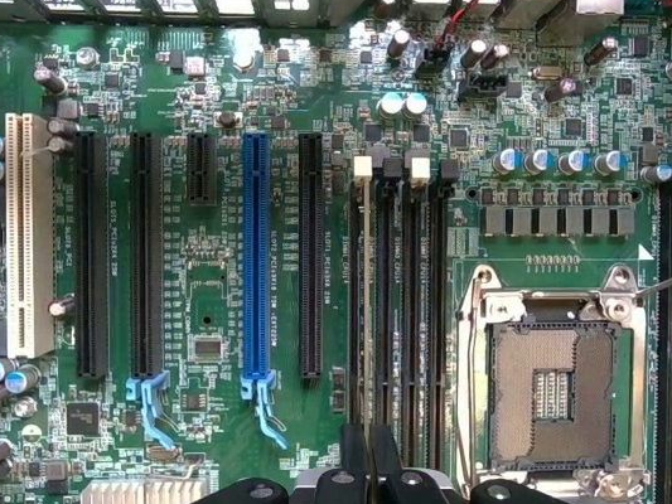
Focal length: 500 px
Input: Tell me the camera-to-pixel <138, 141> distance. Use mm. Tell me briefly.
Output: Around 182mm.
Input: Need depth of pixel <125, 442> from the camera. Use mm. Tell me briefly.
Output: 190mm.
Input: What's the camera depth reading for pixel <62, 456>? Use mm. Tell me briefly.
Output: 189mm from the camera.
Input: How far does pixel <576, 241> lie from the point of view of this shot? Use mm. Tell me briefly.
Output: It's about 199mm away.
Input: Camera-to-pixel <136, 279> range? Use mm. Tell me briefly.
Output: Somewhere near 188mm.
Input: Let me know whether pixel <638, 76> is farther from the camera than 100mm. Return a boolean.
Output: true
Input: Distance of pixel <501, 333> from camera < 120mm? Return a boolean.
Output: false
